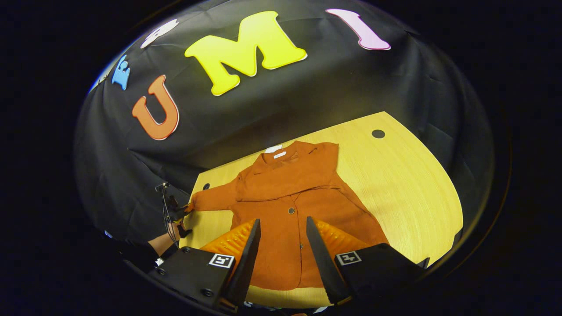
- Which object, the spot at (399, 152) or the spot at (164, 154), has more distance to the camera?
= spot at (164, 154)
- Going by depth from the camera, is the spot at (367, 206) the nearer one relative to the garment at (298, 197)? Write 1 for yes and 0 for no.
= 1
- camera to the spot at (239, 245) distance pls
Use mm.
= 90
